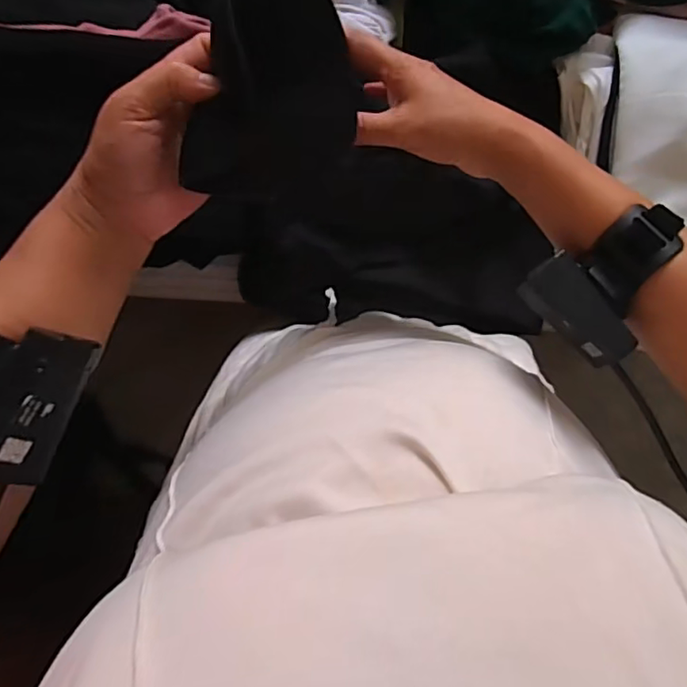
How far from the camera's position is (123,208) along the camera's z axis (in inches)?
13.26

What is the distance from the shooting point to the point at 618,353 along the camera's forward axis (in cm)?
31.7

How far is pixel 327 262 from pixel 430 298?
0.119 meters

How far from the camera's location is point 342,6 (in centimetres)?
60.5

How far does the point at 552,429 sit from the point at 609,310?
3.07 inches

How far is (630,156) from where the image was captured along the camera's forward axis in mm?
560

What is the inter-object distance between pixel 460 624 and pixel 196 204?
27.8 centimetres

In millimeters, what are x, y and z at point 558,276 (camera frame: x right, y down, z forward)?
(127, -41, 319)

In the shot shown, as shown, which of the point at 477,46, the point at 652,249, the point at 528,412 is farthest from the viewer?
the point at 477,46

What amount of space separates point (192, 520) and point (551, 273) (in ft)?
0.757

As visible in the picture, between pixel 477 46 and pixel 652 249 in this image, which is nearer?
pixel 652 249

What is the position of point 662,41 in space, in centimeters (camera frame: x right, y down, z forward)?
(35.8, -33.9, 54.2)

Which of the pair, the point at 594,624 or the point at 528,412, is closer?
the point at 594,624

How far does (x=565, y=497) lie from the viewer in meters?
0.257

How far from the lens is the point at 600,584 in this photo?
225 mm

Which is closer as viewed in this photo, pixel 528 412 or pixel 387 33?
pixel 528 412

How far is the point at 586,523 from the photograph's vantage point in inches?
9.67

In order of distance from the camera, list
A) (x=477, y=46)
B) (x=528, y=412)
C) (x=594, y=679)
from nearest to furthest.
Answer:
1. (x=594, y=679)
2. (x=528, y=412)
3. (x=477, y=46)

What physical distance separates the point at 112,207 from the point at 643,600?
12.39 inches

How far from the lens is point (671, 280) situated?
293 millimetres

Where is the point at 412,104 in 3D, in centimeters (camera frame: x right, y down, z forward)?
(4.4, -15.4, 33.7)

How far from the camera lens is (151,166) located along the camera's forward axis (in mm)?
333

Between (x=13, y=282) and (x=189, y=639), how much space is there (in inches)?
8.00
